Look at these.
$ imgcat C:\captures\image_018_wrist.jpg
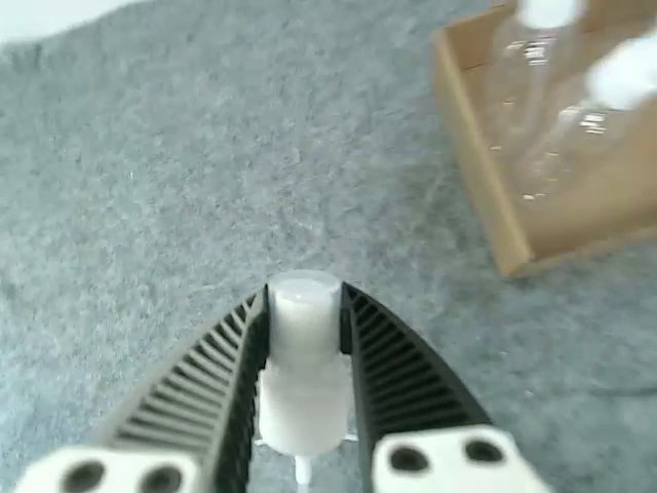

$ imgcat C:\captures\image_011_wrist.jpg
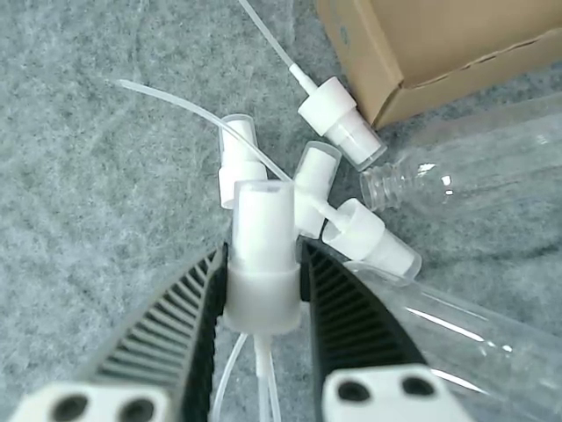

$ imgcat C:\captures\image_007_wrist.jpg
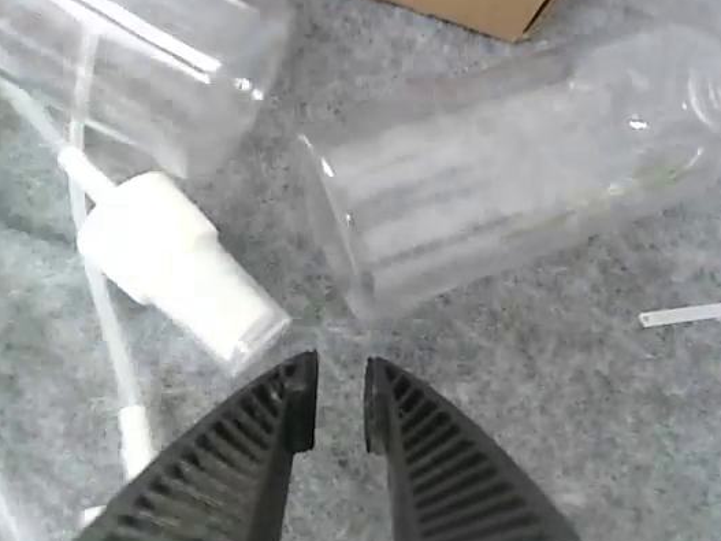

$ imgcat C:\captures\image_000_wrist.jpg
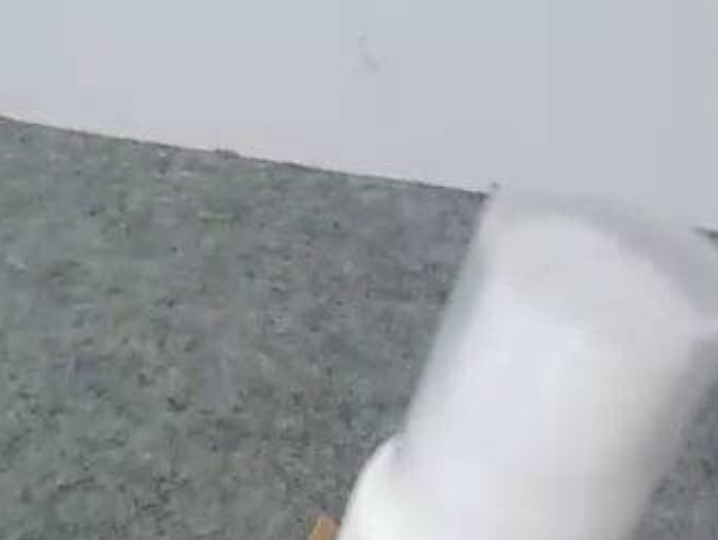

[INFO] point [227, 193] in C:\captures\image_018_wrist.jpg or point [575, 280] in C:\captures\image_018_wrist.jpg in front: point [575, 280] in C:\captures\image_018_wrist.jpg
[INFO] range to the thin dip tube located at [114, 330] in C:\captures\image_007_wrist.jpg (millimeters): 139
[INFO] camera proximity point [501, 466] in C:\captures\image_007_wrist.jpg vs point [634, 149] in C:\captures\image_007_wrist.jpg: point [501, 466] in C:\captures\image_007_wrist.jpg
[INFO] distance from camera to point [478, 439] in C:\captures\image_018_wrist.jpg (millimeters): 77
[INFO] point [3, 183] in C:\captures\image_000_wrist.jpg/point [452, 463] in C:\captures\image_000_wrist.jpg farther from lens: point [3, 183] in C:\captures\image_000_wrist.jpg
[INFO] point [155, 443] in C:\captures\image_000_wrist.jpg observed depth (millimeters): 323
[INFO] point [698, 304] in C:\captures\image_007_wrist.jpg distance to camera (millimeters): 151
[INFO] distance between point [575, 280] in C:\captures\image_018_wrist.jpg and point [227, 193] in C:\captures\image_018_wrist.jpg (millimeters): 243
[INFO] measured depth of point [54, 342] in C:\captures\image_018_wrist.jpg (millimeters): 346
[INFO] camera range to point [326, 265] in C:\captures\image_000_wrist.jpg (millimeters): 381
